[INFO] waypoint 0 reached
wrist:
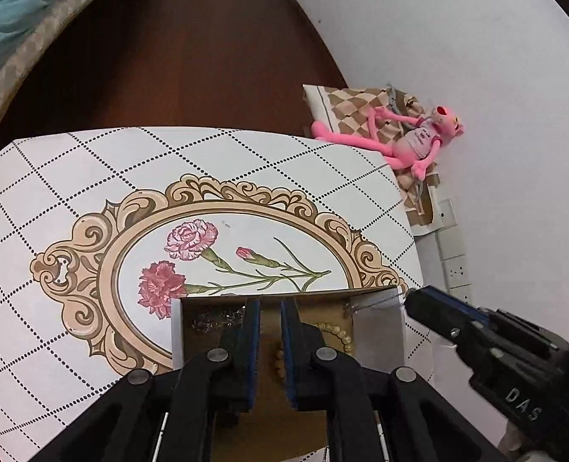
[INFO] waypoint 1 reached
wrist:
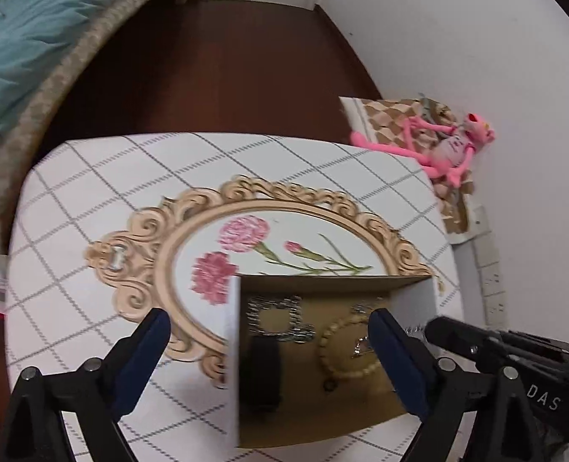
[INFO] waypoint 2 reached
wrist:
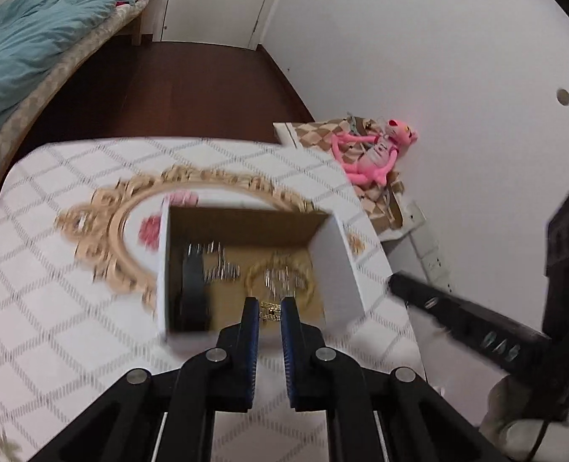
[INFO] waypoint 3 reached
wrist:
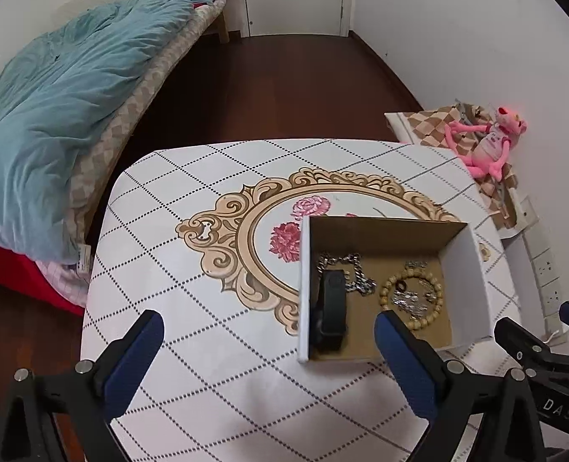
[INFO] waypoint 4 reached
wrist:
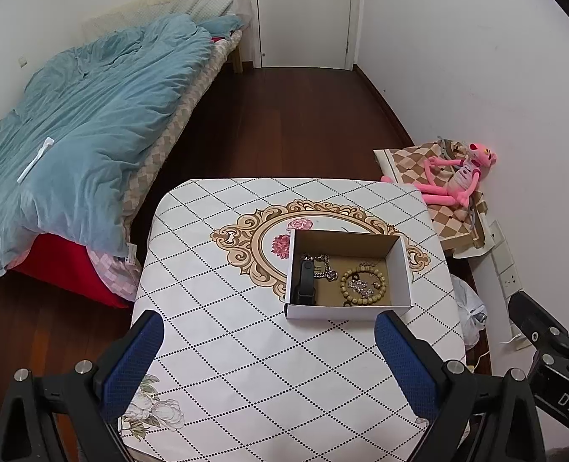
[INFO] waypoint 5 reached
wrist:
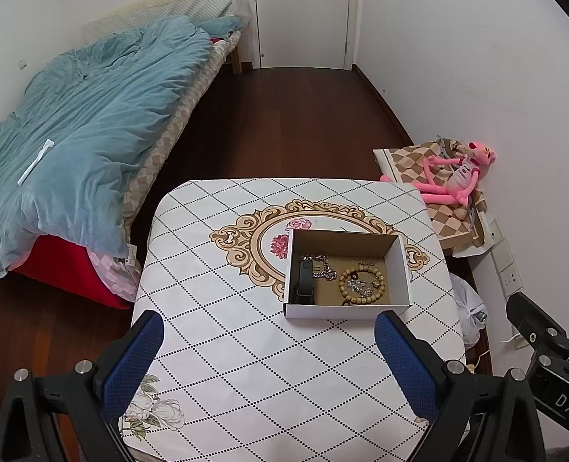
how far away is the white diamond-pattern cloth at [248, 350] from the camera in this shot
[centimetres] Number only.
35.6
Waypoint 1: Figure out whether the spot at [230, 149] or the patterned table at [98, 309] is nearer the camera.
patterned table at [98, 309]
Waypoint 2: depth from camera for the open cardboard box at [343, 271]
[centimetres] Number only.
26.2
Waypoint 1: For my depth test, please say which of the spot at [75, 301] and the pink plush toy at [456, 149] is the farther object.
pink plush toy at [456, 149]
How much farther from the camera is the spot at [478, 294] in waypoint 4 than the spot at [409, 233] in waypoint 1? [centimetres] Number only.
45.5
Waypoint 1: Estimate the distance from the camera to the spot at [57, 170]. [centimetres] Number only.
22.1
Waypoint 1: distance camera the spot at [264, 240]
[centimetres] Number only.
25.7
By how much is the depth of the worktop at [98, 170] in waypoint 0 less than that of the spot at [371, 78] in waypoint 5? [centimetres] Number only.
155.0
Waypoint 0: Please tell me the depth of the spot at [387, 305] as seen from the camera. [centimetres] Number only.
21.2
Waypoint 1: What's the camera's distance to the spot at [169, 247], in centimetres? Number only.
23.0
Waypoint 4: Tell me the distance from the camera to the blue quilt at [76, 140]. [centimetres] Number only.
40.8
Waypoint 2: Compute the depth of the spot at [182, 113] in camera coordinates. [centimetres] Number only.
109.3
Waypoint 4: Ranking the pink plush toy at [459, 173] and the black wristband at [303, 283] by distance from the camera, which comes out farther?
pink plush toy
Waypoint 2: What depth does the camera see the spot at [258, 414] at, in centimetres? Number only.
20.4
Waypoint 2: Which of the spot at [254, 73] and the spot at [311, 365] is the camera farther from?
spot at [254, 73]
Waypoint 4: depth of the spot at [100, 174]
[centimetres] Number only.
41.5
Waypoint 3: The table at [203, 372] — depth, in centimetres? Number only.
21.8
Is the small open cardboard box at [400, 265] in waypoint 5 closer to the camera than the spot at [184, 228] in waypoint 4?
yes
